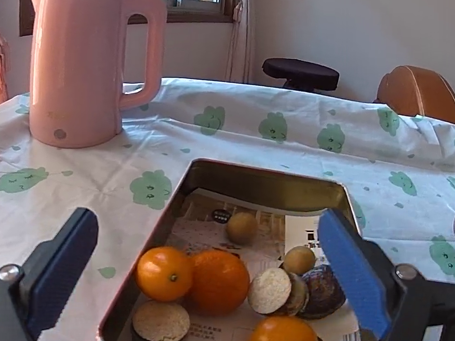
1. I'm trying to figure out which is smaller in real life, the small yellow fruit seen at <243, 225> or the pink kettle. Which is it?
small yellow fruit
2. Locate the small yellow fruit seen at <243, 225> first; is the pink kettle on its left or right side in the image?
left
3. So to get the small yellow fruit seen at <243, 225> to the pink kettle, are we moving it closer to the camera or farther from the camera?
farther
4. Starting from the pink kettle, which way in the image do you go to reach the small yellow fruit seen at <243, 225>: up or down?
down
